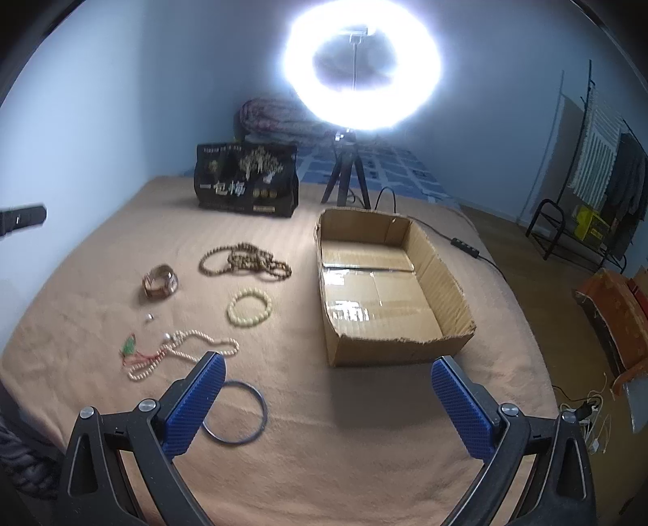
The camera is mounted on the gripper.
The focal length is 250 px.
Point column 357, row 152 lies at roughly 44.8 centimeters from the camera.
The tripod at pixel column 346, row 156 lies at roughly 44.4 centimeters from the camera.
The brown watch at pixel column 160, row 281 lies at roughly 32.8 centimeters from the camera.
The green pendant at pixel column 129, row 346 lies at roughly 23.8 centimeters from the camera.
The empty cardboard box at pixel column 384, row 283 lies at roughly 37.1 centimeters from the camera.
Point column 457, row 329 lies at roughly 27.6 centimeters from the camera.
